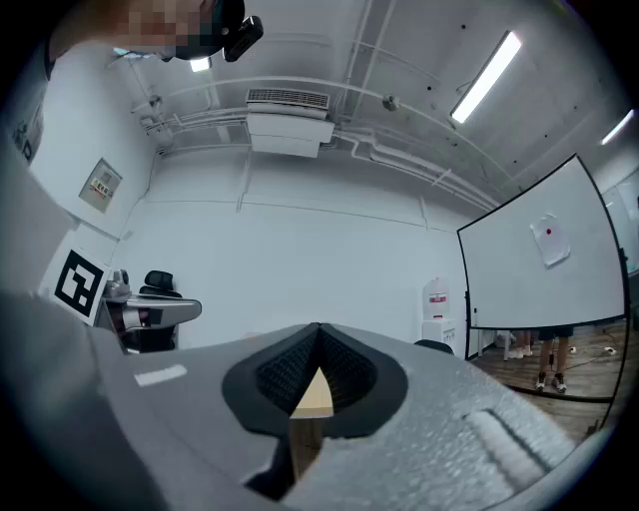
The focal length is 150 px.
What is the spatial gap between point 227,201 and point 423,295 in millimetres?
2524

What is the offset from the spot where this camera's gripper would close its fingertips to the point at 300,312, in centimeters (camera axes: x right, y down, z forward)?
(-19.0, 50.8, 122.7)

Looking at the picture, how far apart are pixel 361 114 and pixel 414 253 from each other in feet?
6.553

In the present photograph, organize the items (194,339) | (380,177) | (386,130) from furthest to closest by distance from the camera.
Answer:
(380,177) → (386,130) → (194,339)

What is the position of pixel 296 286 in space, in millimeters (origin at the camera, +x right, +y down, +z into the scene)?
(-239, 328, 1393)

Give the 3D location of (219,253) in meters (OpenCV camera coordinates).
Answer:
(-1.033, 0.007, 1.358)

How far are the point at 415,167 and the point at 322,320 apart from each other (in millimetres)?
2145

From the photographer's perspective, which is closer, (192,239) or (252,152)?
(192,239)

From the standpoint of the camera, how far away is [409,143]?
1.570 meters

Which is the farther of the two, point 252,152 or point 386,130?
point 252,152

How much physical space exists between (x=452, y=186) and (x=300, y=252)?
2339 millimetres

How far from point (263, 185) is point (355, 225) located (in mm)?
1200

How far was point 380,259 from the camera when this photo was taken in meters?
1.605

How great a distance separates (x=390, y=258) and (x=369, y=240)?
32.5 cm

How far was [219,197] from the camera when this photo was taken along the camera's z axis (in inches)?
59.79

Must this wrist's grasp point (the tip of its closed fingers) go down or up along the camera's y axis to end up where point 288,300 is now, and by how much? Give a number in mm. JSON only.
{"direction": "down", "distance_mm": 399}

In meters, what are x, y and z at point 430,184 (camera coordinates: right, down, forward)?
(1.902, -1.186, 2.158)

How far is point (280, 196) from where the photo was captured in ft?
5.399

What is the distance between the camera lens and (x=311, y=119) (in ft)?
4.044

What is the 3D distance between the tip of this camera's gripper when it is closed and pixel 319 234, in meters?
1.494

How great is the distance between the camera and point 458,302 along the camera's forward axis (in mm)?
1611

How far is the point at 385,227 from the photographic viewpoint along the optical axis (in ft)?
5.710

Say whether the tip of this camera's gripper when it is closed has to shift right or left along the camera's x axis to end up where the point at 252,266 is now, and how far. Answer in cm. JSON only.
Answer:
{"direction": "left", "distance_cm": 66.1}

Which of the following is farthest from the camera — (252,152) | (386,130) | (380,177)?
(380,177)

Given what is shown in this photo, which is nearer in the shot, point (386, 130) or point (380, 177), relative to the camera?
point (386, 130)

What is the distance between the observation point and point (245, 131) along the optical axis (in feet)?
5.433

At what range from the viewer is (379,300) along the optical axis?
1.473 metres
